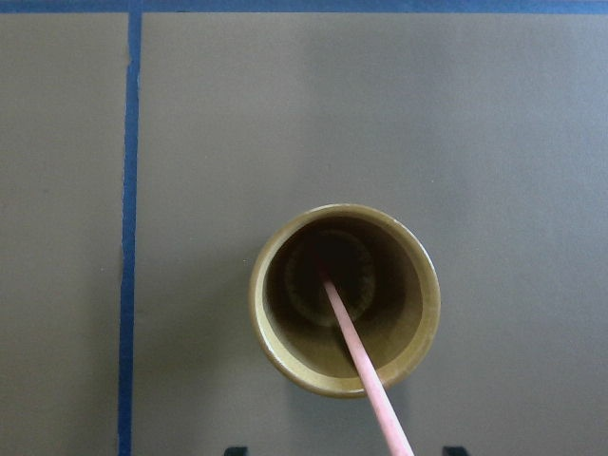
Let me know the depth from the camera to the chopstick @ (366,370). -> 18.1 centimeters.
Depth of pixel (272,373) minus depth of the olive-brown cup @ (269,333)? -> 12.4 centimeters.
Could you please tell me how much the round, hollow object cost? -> I'm sorry, but I can't tell its price from the photo.
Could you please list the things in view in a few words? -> A cup, a pink stick and blue lines
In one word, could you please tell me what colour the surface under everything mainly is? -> Grey
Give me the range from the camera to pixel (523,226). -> 31.9 centimeters.
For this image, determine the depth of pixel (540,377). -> 31.4 centimeters.
